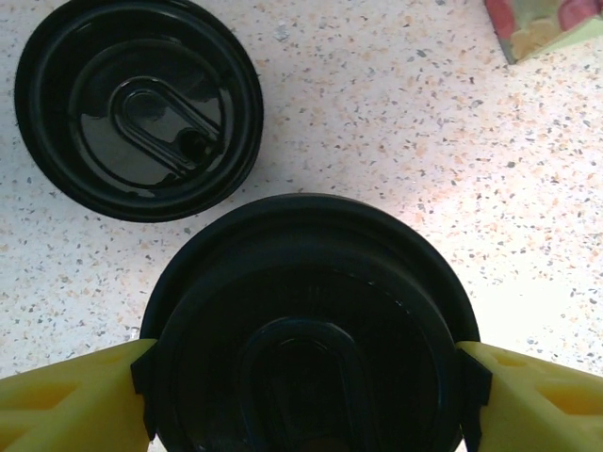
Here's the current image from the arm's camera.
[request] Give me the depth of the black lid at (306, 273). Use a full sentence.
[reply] From where the picture was taken, the black lid at (306, 273) is about 0.078 m away.
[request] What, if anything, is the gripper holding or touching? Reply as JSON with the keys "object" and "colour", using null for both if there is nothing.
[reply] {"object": "round lid-like item with a raised loop shape", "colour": "black"}
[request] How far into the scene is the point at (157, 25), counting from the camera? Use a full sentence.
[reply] Along the camera's viewing axis, the point at (157, 25) is 0.145 m out.
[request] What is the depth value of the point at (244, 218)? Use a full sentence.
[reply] From the look of it, the point at (244, 218) is 0.088 m from the camera.
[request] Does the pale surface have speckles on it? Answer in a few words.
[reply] Yes, it's speckled
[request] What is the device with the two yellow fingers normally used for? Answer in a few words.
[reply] Gripping and picking up things
